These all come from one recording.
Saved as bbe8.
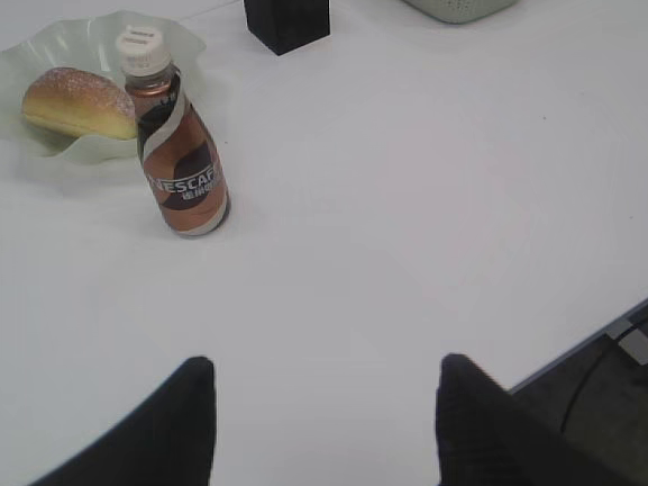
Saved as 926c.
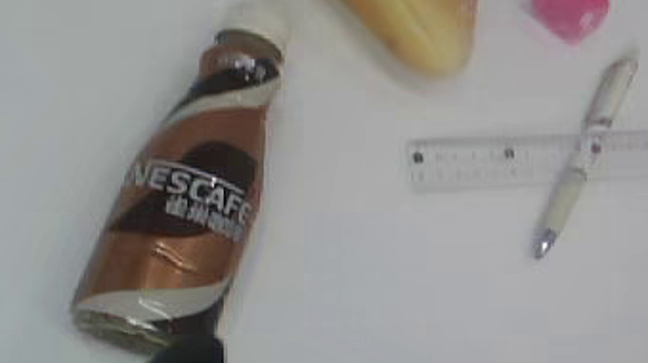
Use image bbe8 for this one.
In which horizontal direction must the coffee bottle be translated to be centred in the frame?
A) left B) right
B) right
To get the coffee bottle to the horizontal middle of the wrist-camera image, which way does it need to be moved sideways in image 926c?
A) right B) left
A) right
